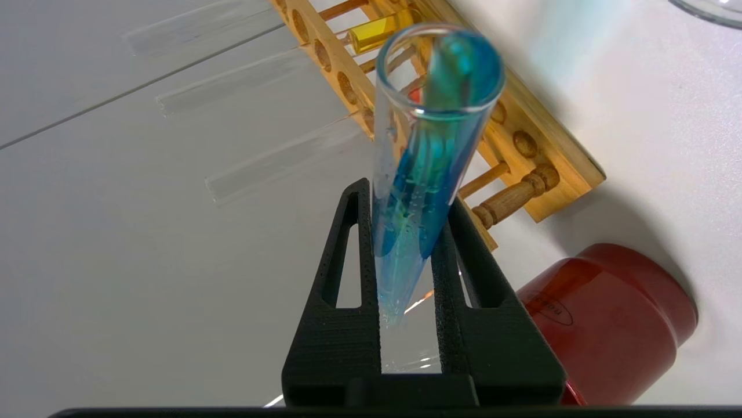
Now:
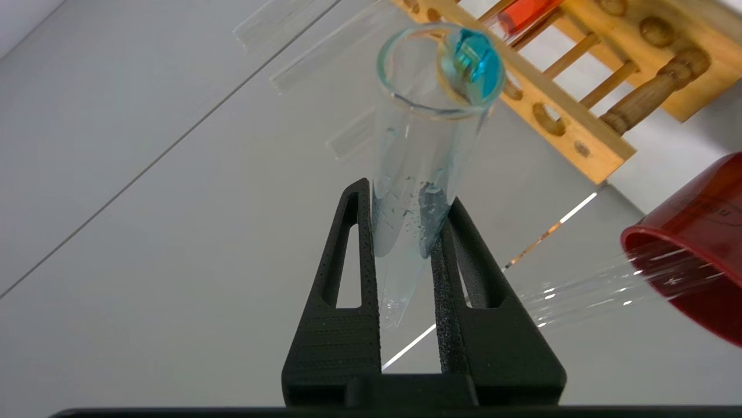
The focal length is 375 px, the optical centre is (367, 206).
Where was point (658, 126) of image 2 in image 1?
[521, 221]
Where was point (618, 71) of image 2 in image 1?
[494, 168]
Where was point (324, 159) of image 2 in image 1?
[211, 191]
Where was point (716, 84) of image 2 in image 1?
[562, 198]
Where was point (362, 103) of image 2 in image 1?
[264, 141]
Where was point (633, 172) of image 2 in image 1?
[498, 255]
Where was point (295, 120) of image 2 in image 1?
[188, 143]
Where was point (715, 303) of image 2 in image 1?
hidden
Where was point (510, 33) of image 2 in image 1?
hidden
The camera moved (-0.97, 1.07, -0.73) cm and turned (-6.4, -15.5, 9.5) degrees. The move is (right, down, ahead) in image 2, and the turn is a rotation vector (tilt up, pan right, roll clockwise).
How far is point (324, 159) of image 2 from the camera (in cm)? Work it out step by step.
Match in image 1: (211, 191)
Lens distortion: small
With the camera's turn undone = (211, 191) rotated by (6.4, 15.5, -9.5) degrees = (316, 168)
Shift in y = 168 - 159 = 9 px, too small to triangulate
Depth by eye ≈ 47.5 cm
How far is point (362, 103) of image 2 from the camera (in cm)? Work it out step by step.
Match in image 1: (264, 141)
Lens distortion: small
With the camera's turn undone = (264, 141) rotated by (6.4, 15.5, -9.5) degrees = (354, 110)
Shift in x = 354 - 362 = -8 px, too small to triangulate
Depth by eye ≈ 48.0 cm
